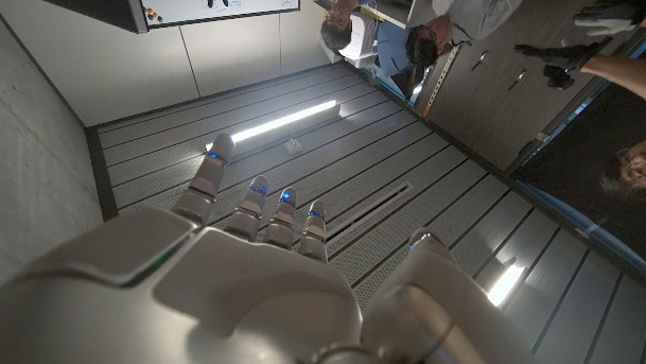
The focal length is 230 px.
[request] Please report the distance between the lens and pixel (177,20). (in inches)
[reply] 62.4 in
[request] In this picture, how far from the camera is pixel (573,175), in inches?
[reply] 63.0 in
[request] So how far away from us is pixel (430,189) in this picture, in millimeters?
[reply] 1813 mm
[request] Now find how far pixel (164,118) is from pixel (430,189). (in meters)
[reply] 2.234 m
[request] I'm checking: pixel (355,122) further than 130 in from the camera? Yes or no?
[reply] no
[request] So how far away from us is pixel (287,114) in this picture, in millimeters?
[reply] 2211 mm
